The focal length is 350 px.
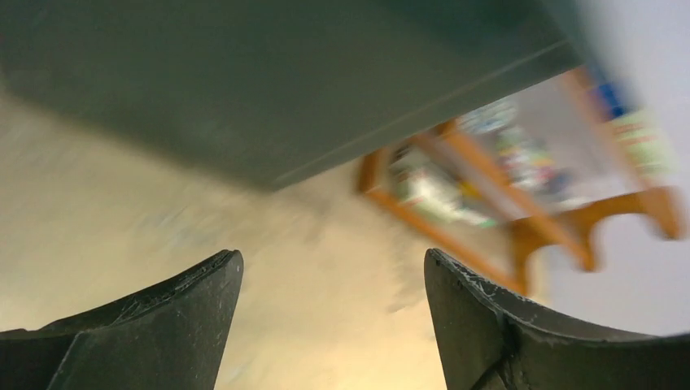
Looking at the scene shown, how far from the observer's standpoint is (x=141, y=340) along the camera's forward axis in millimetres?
76

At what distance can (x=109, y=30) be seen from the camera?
20.1 centimetres

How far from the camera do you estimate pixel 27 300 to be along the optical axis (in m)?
0.261

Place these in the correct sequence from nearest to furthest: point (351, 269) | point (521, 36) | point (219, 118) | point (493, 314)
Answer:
point (493, 314) → point (521, 36) → point (219, 118) → point (351, 269)

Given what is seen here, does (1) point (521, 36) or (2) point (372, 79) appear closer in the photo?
(1) point (521, 36)

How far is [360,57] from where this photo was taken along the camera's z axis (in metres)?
0.198

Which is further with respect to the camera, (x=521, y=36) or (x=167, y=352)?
(x=521, y=36)

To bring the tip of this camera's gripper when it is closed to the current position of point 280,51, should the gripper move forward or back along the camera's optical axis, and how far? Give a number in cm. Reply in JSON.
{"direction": "forward", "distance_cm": 5.2}

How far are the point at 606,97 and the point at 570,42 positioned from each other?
34.1cm

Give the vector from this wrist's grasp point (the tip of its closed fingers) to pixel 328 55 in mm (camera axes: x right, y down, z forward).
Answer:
(-5, -106, 52)

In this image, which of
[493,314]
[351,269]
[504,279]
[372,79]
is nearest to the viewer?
[493,314]

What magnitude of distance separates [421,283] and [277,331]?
26.4cm

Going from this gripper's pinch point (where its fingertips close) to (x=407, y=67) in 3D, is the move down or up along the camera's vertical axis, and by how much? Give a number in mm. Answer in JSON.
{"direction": "up", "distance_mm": 100}

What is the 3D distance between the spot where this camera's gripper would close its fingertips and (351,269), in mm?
336

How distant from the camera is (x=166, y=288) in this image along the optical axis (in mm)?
98

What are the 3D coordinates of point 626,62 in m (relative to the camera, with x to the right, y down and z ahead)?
(0.390, -0.192, 0.489)

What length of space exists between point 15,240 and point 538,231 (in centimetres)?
84.4

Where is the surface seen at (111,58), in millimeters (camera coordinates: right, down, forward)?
(-155, -91, 224)

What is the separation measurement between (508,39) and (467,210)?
52.4 centimetres

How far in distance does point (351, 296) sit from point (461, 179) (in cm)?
32.2

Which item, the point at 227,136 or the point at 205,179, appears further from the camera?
the point at 205,179

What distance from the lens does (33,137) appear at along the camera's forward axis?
28.9 centimetres

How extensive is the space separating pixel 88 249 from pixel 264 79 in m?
0.215

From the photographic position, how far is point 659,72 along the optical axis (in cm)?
49.5

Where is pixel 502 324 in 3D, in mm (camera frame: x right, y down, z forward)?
(33, 27, 75)

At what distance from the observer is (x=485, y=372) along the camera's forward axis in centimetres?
8.4

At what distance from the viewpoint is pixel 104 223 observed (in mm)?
305
